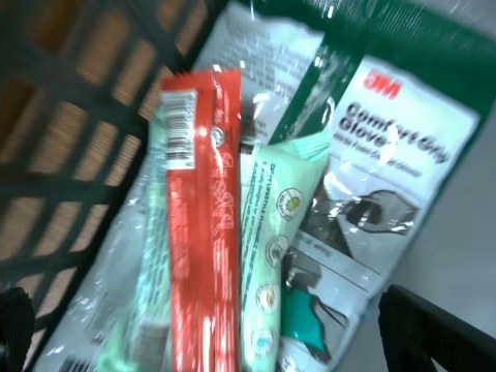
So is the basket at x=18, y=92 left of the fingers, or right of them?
Left
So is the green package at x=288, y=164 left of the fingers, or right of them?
Right
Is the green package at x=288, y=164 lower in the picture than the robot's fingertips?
No
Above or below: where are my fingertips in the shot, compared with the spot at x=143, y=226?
Below
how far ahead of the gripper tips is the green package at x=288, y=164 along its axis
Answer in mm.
Approx. 62mm
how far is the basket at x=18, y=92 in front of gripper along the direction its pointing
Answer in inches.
Approx. 1.1in
